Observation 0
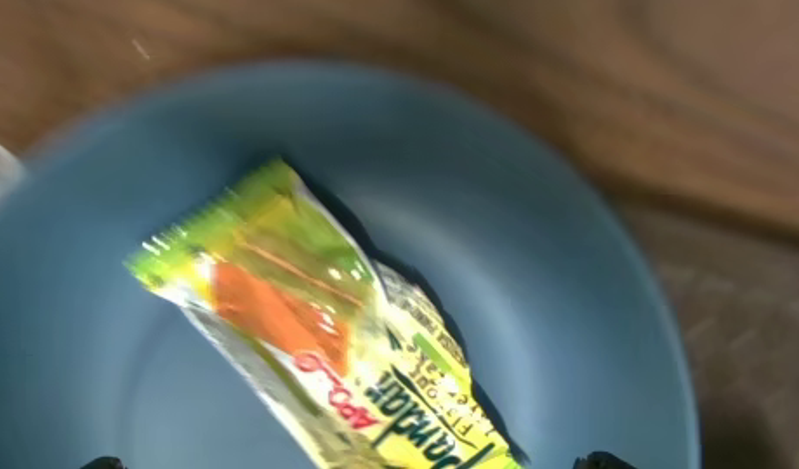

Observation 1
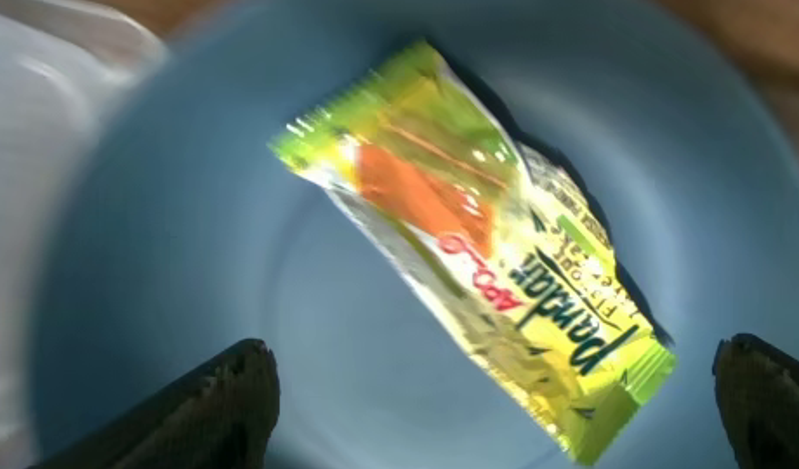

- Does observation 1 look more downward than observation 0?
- Yes.
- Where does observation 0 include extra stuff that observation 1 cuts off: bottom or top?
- Top.
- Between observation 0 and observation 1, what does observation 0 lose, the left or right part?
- Left.
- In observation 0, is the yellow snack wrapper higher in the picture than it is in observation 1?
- No.
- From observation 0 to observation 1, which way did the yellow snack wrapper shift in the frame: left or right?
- Right.
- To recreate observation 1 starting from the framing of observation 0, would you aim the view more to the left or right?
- Left.
